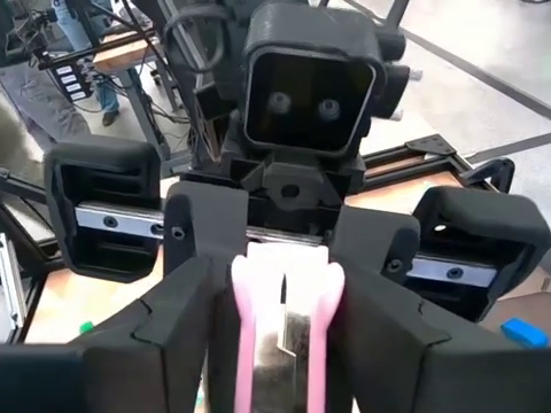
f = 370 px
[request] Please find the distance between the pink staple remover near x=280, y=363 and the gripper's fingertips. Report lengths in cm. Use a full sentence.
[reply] The straight-line distance between the gripper tips and the pink staple remover near x=280, y=363 is 2.9cm.
